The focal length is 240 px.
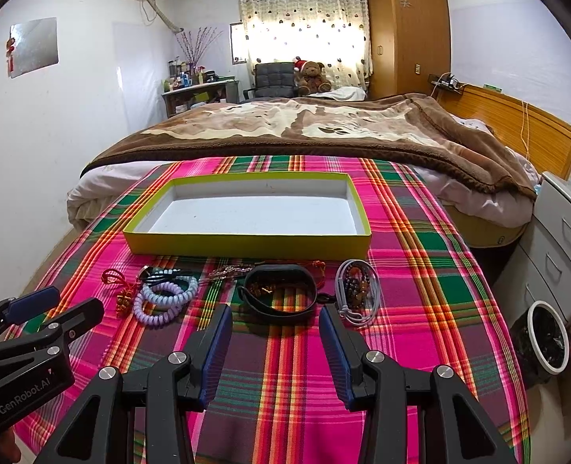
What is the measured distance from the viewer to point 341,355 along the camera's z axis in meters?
0.08

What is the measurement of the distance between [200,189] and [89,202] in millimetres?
603

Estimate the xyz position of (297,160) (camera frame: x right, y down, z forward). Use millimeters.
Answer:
(24, -142, 471)

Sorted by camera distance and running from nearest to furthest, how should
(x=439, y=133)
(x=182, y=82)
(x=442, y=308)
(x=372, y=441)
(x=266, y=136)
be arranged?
1. (x=372, y=441)
2. (x=442, y=308)
3. (x=266, y=136)
4. (x=439, y=133)
5. (x=182, y=82)

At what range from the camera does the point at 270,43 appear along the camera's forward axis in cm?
208.3

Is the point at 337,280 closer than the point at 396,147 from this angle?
Yes

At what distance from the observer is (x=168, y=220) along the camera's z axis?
0.32m

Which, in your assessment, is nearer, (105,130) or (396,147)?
(396,147)

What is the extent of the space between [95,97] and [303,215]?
1865 millimetres

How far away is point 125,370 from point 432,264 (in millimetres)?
320

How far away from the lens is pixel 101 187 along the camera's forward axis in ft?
1.99

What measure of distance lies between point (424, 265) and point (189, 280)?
0.25m

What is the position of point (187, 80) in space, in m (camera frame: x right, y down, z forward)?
(-1.003, -1.635, 2.062)

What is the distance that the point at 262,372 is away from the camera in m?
0.15

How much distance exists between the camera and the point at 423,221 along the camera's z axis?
0.980ft

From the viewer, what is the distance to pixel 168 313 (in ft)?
0.61

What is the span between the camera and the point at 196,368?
0.07 m

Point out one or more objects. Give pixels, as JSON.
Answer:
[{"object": "thin pinkish chain", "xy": [232, 271]}, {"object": "black band", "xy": [279, 297]}]
